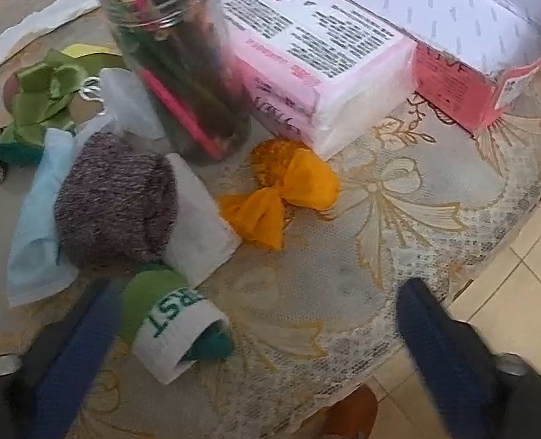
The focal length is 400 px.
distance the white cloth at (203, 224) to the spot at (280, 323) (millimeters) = 72
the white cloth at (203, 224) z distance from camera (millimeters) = 232
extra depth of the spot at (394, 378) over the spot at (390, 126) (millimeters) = 605
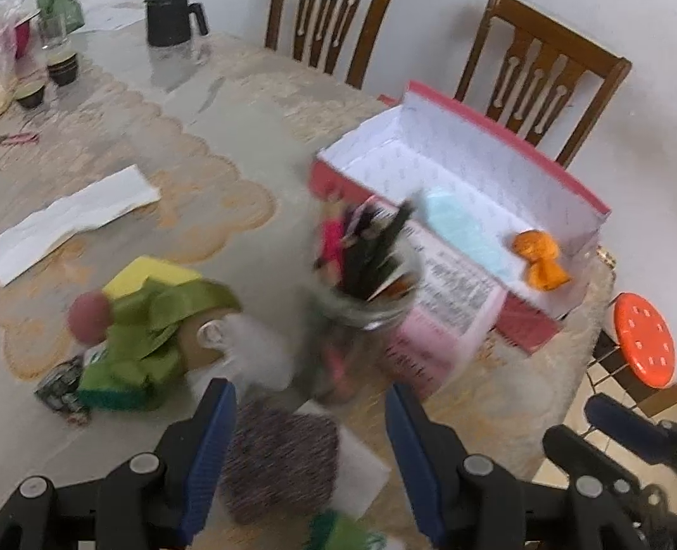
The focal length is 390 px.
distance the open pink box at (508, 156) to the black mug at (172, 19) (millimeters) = 629
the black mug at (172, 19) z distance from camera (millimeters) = 565
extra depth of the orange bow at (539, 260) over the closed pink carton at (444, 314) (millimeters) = 101
